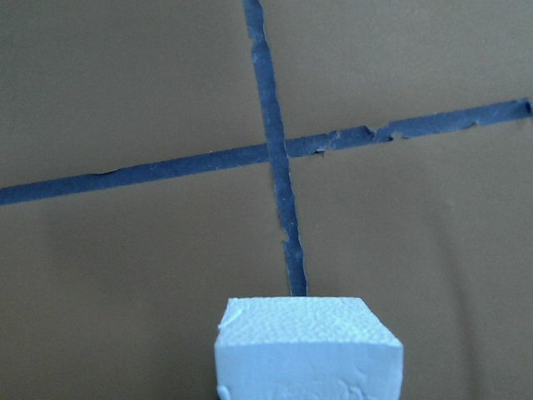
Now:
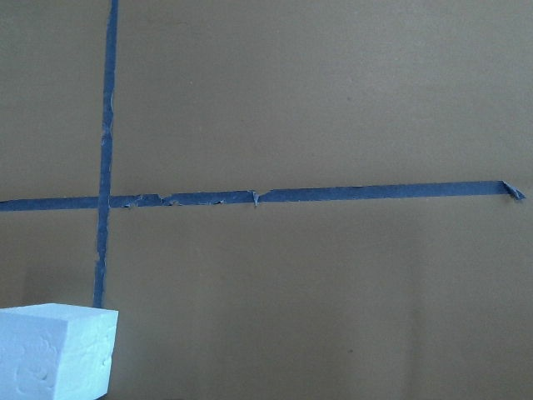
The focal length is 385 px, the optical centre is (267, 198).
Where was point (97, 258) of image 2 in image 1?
[286, 238]
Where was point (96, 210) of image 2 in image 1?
[267, 165]
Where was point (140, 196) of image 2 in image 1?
[336, 133]
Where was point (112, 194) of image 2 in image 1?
[288, 137]
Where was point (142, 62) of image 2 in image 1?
out of view
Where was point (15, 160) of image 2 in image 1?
[113, 106]
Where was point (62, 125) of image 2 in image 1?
[179, 40]
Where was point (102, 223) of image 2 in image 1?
[281, 184]
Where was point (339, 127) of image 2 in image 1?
out of view
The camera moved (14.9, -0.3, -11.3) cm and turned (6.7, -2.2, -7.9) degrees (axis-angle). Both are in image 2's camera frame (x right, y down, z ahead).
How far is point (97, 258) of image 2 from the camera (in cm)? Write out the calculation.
In image 1: (286, 238)
Lens distortion: small
Without the rotation = (286, 238) rotated by (-6.7, 2.2, 7.9) degrees = (292, 288)
Shift in x = 292 - 97 = 195 px
Pixels from centre = 292 - 267 = 25 px
Depth = (focal length · move right - pixels from centre · move ahead) / shift = (385 · 14.9 - 25 · (-11.3)) / 195 = (5736.5 - (-282.5)) / 195 = 6019 / 195 = 30.9 cm
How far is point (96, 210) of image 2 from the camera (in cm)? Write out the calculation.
In image 1: (267, 165)
Lens distortion: small
Without the rotation = (267, 165) rotated by (-6.7, 2.2, 7.9) degrees = (283, 211)
Shift in x = 283 - 96 = 187 px
Pixels from centre = 283 - 267 = 16 px
Depth = (focal length · move right - pixels from centre · move ahead) / shift = (385 · 14.9 - 16 · (-11.3)) / 187 = (5736.5 - (-180.8)) / 187 = 5917.3 / 187 = 31.6 cm
